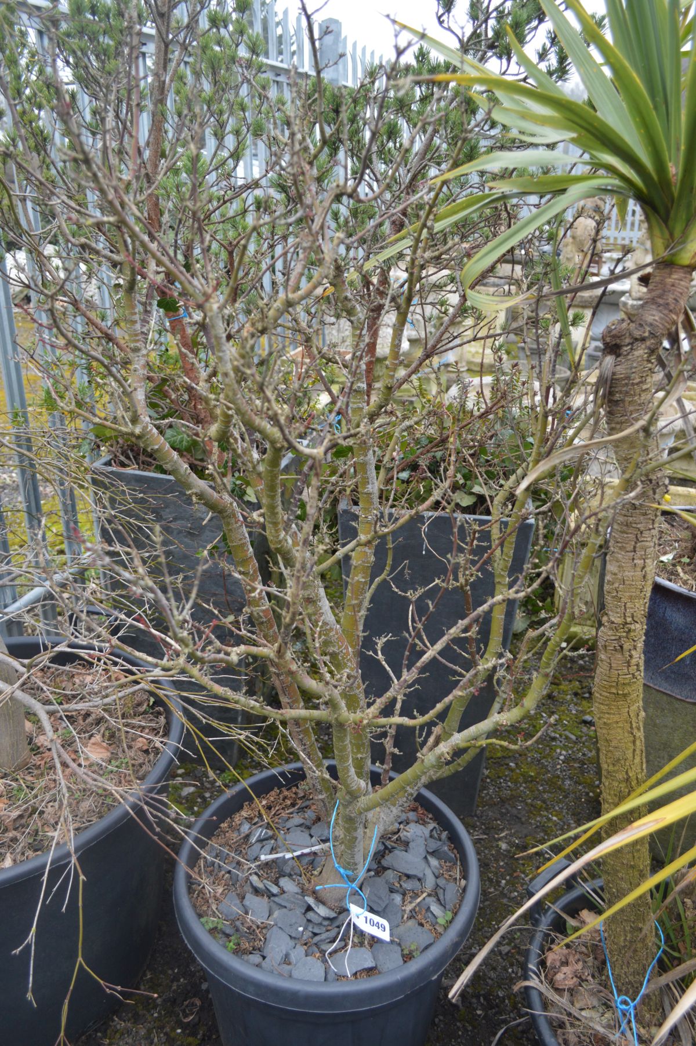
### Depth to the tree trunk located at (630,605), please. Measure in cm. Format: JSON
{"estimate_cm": 139.3}

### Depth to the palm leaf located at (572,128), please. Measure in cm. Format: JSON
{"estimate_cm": 133.2}

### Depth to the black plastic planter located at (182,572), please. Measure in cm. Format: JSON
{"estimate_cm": 233.3}

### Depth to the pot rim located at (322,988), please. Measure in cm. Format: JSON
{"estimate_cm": 142.2}

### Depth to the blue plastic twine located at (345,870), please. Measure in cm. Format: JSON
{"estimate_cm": 169.1}

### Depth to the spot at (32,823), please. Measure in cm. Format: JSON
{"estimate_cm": 166.7}

